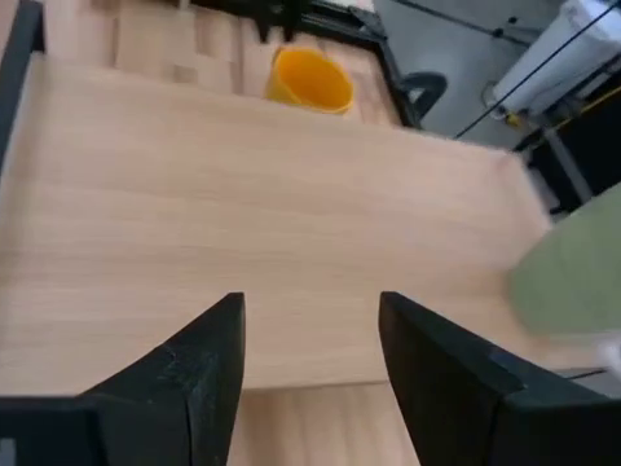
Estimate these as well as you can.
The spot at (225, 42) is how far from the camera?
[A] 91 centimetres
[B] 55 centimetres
B
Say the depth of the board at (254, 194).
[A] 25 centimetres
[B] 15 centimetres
A
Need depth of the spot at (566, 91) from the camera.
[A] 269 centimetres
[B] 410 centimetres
A
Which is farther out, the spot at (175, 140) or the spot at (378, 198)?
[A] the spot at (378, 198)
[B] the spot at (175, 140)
A
